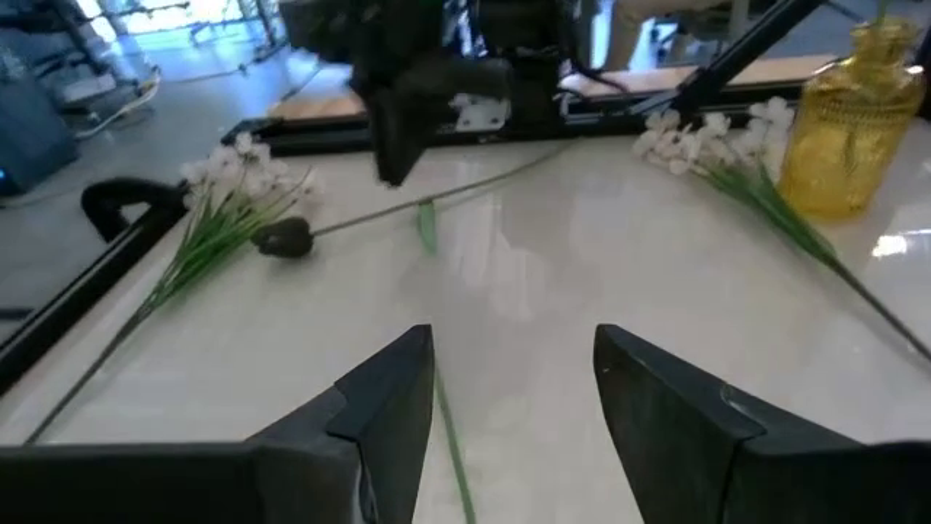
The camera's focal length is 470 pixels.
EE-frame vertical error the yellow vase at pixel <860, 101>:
0.053 meters up.
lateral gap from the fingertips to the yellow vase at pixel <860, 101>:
0.236 meters to the right.
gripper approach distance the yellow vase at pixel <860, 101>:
0.217 meters.
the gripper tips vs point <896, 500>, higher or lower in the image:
Higher.
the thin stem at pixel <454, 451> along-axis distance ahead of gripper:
0.118 meters.
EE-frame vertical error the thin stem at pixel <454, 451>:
0.134 meters down.
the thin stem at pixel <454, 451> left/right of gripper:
Left.
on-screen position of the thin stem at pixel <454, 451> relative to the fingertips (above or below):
Below.
